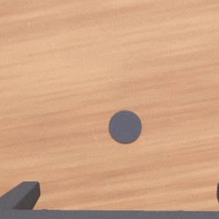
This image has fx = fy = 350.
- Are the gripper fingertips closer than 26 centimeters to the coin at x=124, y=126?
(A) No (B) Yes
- B
